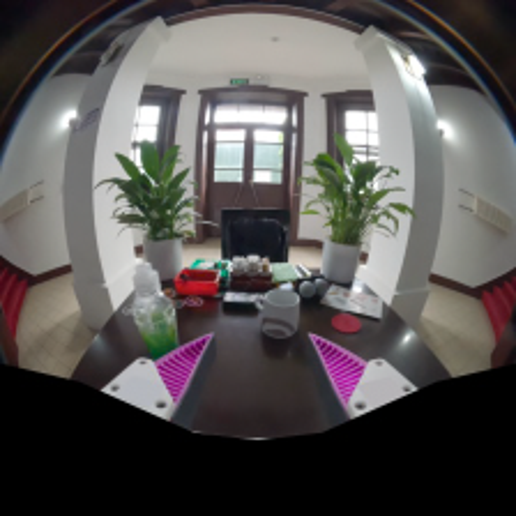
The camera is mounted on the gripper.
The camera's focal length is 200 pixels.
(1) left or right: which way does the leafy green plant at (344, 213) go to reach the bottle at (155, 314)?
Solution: left
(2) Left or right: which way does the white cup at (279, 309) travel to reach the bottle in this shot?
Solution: left
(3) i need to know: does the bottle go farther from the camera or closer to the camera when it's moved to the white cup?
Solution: farther
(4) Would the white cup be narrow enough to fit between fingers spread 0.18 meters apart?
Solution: yes
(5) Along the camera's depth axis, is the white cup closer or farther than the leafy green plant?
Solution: closer
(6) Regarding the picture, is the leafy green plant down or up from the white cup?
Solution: up
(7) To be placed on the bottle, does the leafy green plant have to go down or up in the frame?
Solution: down
